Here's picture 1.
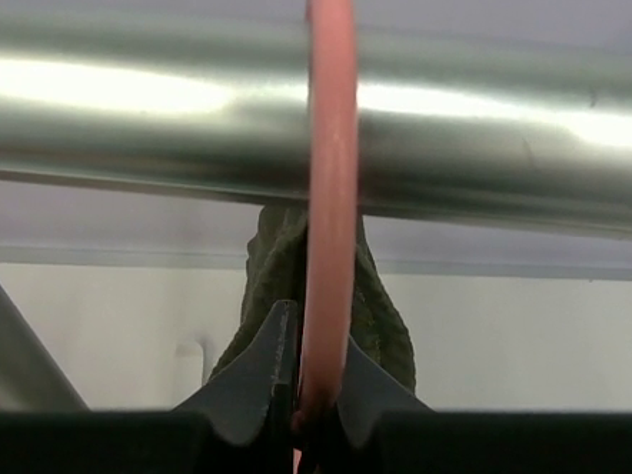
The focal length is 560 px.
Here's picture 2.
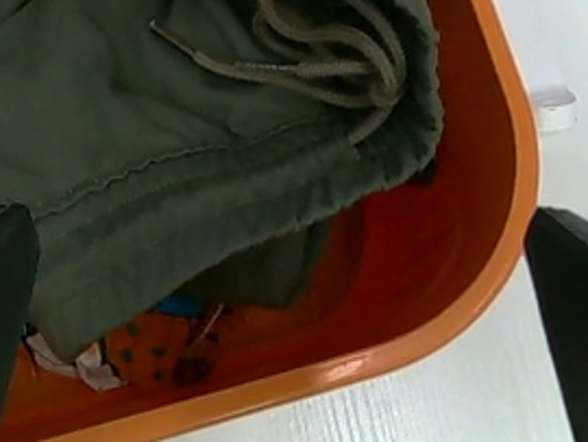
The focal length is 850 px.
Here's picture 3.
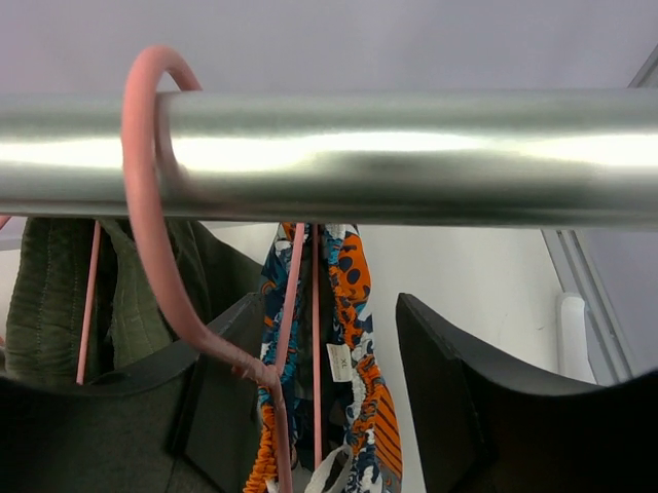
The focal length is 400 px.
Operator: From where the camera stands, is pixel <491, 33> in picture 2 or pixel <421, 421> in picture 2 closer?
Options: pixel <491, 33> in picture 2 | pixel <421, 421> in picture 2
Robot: pixel <491, 33> in picture 2
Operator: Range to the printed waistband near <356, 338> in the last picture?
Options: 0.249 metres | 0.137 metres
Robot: 0.249 metres
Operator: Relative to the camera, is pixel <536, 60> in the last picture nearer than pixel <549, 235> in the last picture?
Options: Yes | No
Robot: Yes
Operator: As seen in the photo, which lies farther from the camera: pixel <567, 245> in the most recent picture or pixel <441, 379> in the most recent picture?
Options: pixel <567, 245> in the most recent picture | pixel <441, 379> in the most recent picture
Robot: pixel <567, 245> in the most recent picture
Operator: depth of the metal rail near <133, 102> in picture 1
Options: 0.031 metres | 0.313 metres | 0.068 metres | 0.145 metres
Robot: 0.068 metres
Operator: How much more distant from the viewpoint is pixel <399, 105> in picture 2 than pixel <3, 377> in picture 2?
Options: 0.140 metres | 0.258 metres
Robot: 0.140 metres
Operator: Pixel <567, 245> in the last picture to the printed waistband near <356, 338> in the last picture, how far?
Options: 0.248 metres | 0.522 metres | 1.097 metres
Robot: 0.522 metres
